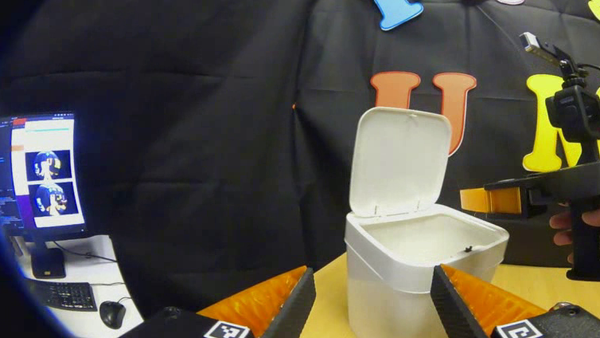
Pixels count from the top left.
**From the camera's point of view, is pixel (301, 141) or pixel (492, 97) farther away? Answer in a sentence.**
Pixel (301, 141) lies farther out.

**If I'm looking through this camera, how far away is pixel (493, 9)? Roughly is fine. Tell me briefly.**
471mm, roughly.

**Camera-to-pixel (403, 143) range? Roughly is fine. Answer in a sentence.**
It's about 378mm away.

**What distance separates pixel (492, 249) from the camera? Roughly is fine. Tell me briefly.**
Depth: 245mm.

**am i right that pixel (224, 283) is further from camera than pixel (187, 136)
(Y/N)**
Y.

**I need the actual distance from pixel (492, 97) to pixel (187, 136), not the on-screen one. Roughly is fine. Tell me briefly.**
~891mm

**In the actual world, pixel (224, 283) is how far from pixel (492, 249)? Roughly is fine. Answer in a sentence.**
It comes to 900mm.

